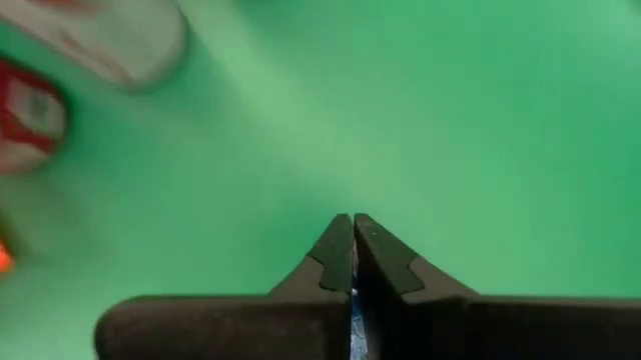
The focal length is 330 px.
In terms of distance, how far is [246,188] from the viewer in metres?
0.195

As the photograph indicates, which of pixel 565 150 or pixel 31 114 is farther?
pixel 565 150

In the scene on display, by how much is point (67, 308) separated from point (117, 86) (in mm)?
135

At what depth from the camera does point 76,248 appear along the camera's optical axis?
0.191m

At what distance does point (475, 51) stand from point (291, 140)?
5.03 inches

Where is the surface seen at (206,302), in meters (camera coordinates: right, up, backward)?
(-0.012, -0.014, -0.036)

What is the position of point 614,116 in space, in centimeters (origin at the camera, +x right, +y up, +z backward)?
(18.3, 3.8, -19.9)

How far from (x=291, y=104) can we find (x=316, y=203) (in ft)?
0.205

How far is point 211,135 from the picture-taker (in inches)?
7.78

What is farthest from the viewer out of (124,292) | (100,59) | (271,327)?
(124,292)

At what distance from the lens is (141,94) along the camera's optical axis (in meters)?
0.200

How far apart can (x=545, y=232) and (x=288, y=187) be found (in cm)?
15.5

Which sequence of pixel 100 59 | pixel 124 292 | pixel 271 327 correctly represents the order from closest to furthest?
1. pixel 271 327
2. pixel 100 59
3. pixel 124 292

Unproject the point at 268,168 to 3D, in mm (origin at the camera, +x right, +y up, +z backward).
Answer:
(-29, 6, -196)

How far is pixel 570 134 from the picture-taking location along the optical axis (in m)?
0.197

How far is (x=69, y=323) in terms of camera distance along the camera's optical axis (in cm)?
18.7

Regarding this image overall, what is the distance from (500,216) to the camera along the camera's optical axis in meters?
0.193

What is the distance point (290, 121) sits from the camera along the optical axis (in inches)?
7.82

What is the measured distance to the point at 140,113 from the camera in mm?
199

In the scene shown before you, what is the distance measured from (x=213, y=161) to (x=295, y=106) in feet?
0.196

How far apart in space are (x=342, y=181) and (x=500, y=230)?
3.88 inches
